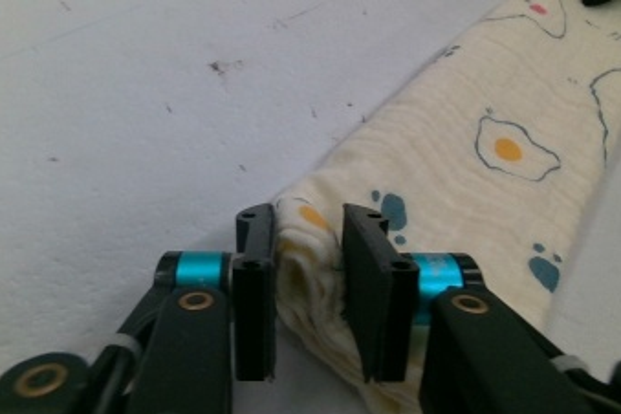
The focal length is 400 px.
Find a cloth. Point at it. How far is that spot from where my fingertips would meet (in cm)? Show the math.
Where the fingertips would meet: at (303, 246), depth: about 11.4 cm
Cloth: at (475, 160), depth: about 14.2 cm
Ahead = object depth - fingertip depth = 14.2 - 11.4 = 2.8 cm
Right of the fingertips: about 6.4 cm
Down from the fingertips: about -2.9 cm
Straight-line distance = sqrt(ahead^2 + right^2 + down^2) = sqrt(2.8^2 + 6.4^2 + (-2.9)^2) = 7.6 cm
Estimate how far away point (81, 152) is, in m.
0.116
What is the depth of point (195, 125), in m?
0.131
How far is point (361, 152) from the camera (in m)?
0.122
